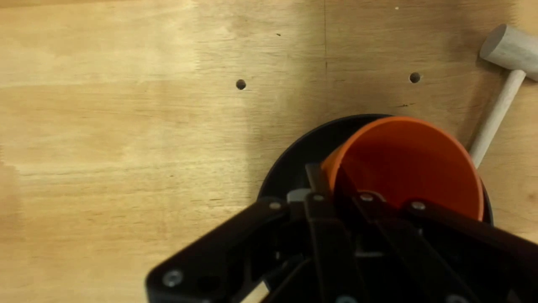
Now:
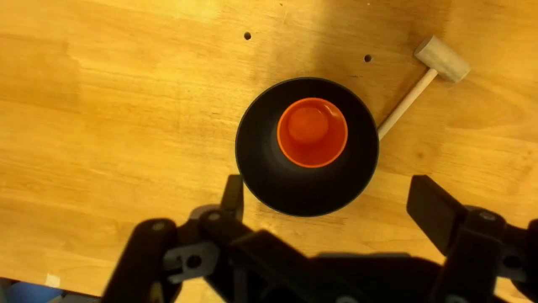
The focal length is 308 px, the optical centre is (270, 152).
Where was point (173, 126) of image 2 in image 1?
[157, 231]
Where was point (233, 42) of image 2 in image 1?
[223, 96]
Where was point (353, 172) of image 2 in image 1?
hidden
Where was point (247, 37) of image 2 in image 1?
[241, 86]
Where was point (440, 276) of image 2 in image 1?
on the gripper
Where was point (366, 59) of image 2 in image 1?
[413, 80]
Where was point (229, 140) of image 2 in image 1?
hidden
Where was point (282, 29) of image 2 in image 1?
[286, 65]
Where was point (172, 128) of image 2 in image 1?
[156, 233]
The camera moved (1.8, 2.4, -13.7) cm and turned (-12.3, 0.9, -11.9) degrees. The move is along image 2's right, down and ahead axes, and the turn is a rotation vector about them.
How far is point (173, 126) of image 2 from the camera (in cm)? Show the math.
In image 1: (157, 231)
Lens distortion: small
Without the rotation = (157, 231) rotated by (12.3, -0.9, 11.9) degrees = (147, 139)
Disparity in x = 147 - 173 = -26 px
Pixels from centre = 147 - 270 = -123 px
Depth = (focal length * move right - pixels from centre * move ahead) / disparity = (308 * 1.8 - (-123) * (-13.7)) / (-26) = (554.4 - 1685.1) / (-26) = -1130.7 / (-26) = 43.5 cm
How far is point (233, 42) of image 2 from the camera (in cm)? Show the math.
In image 1: (223, 96)
Lens distortion: small
Without the rotation = (223, 96) rotated by (12.3, -0.9, 11.9) degrees = (235, 14)
Disparity in y = 14 - 42 = -28 px
Pixels from centre = 14 - 152 = -138 px
Depth = (focal length * move down - pixels from centre * move ahead) / disparity = (308 * 2.4 - (-138) * (-13.7)) / (-28) = (739.2 - 1890.6) / (-28) = -1151.4 / (-28) = 41.1 cm
